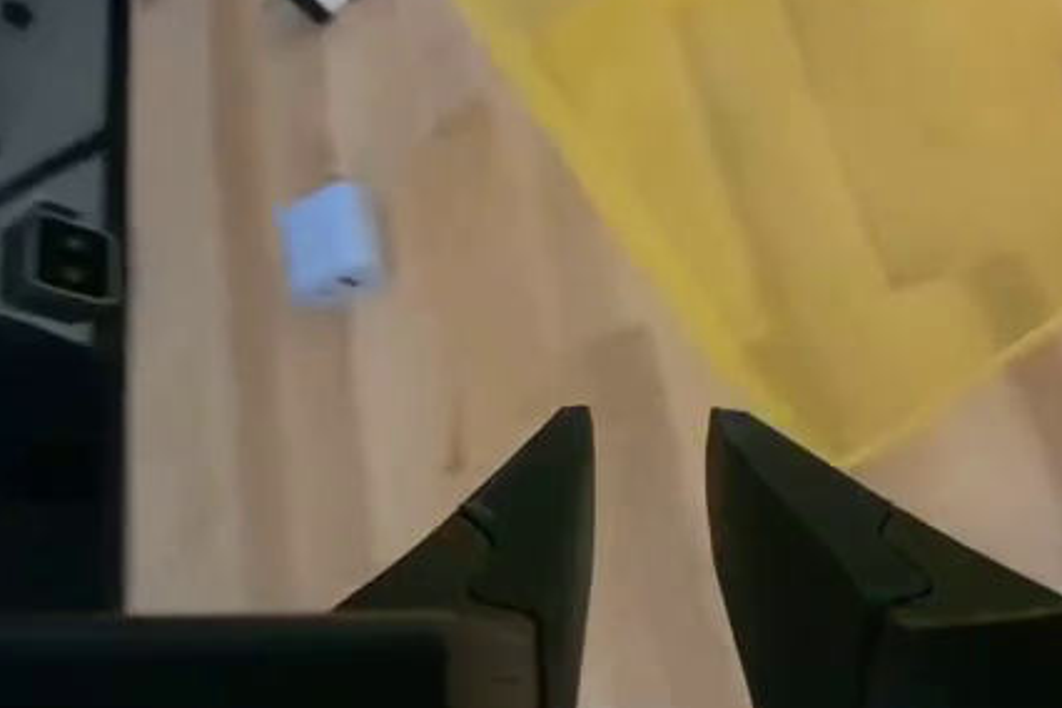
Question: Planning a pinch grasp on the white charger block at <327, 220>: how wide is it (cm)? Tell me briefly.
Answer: The white charger block at <327, 220> is roughly 4.1 cm across.

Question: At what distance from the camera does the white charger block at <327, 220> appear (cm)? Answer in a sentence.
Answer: Seen from the camera, the white charger block at <327, 220> lies at a depth of 36.0 cm.

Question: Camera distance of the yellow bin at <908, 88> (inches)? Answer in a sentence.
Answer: The camera sees the yellow bin at <908, 88> at a depth of 11.7 in.

